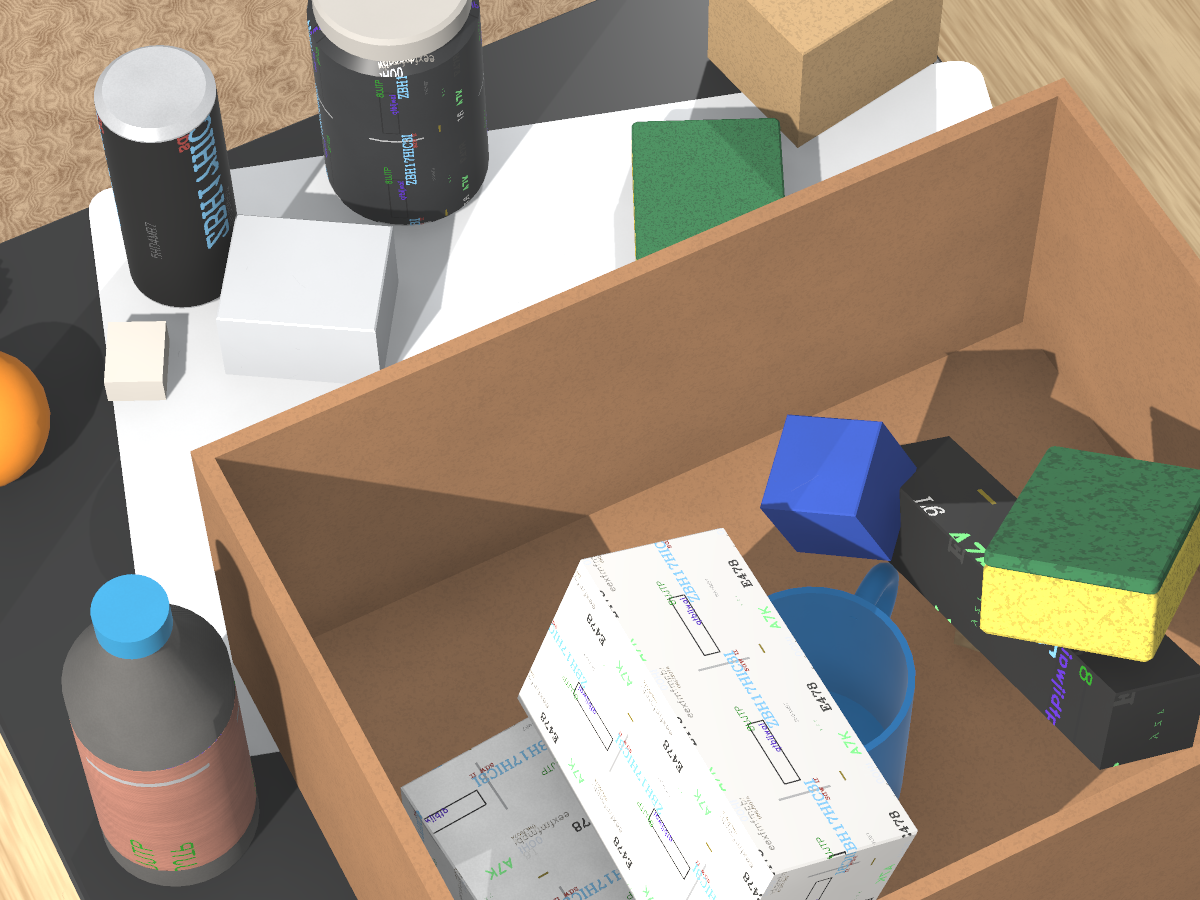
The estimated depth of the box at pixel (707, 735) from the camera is 1.3 metres.
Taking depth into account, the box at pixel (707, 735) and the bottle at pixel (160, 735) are 0.2 metres apart.
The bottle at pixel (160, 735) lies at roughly 1.4 metres from the camera.
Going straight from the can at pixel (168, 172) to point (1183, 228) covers 1.1 metres.
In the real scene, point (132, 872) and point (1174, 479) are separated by 0.5 metres, point to point.
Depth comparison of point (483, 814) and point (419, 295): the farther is point (419, 295).
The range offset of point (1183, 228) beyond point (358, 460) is 1.0 metres.
